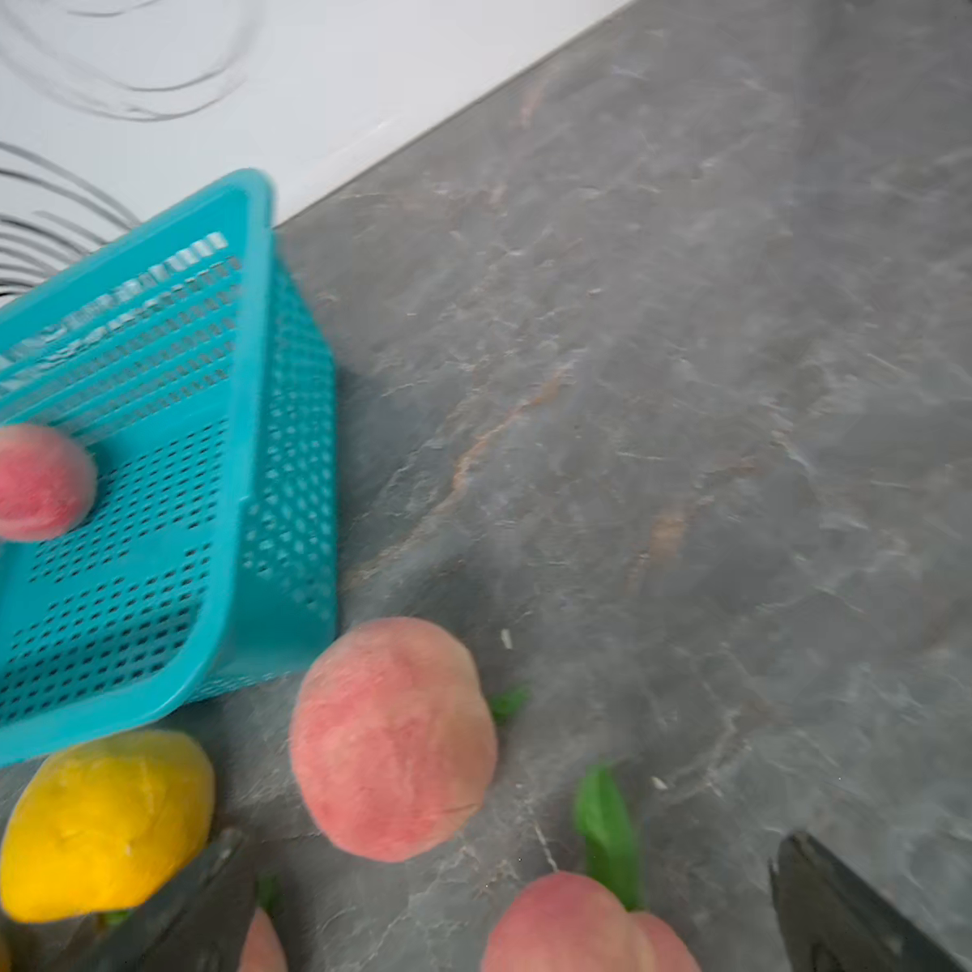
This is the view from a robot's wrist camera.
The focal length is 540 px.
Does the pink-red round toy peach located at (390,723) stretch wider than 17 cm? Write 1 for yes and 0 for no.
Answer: 0
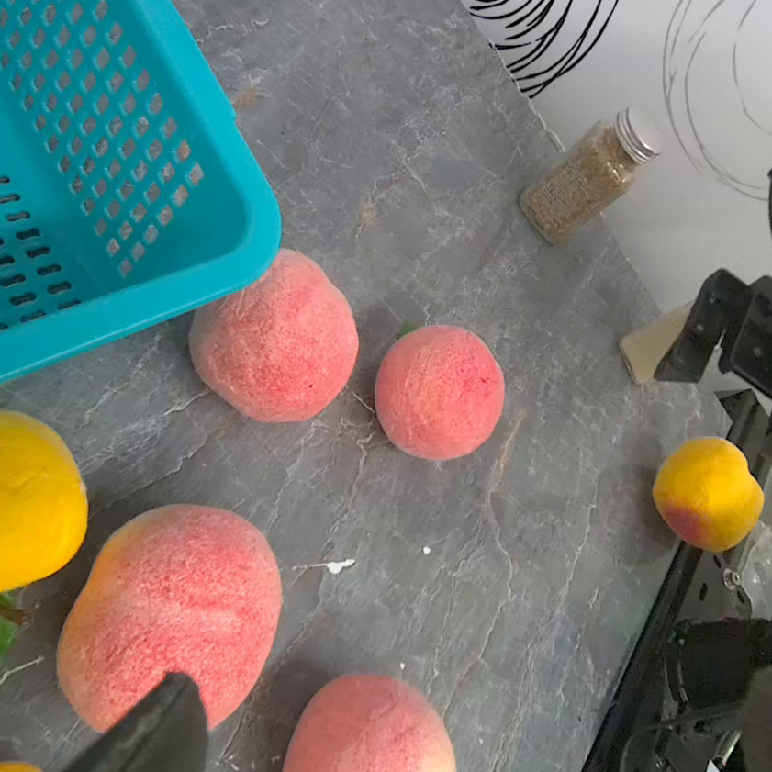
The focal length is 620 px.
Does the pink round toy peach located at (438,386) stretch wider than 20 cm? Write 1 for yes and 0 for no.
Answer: 0
